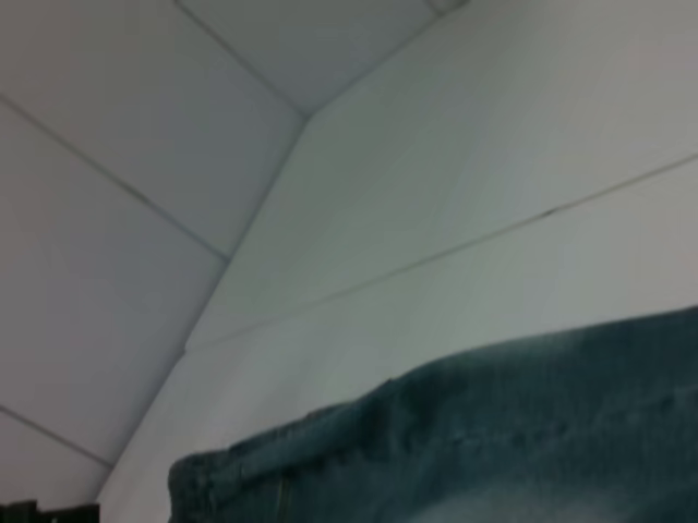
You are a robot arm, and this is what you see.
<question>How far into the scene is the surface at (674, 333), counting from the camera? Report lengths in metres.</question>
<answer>0.351m</answer>
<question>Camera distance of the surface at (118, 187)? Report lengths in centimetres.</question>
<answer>107.1cm</answer>
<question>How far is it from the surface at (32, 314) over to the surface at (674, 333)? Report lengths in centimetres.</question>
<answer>86.5cm</answer>
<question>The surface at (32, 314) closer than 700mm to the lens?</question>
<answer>no</answer>
